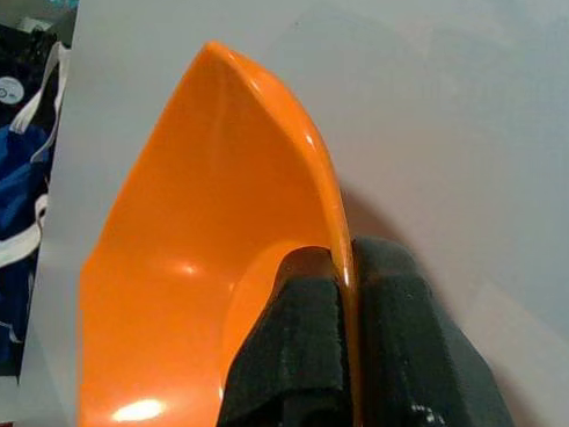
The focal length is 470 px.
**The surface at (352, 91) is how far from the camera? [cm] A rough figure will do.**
17 cm.

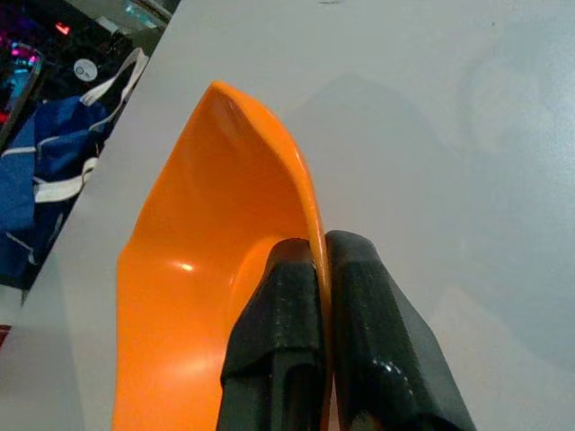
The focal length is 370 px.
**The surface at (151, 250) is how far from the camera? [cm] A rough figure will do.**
24 cm.

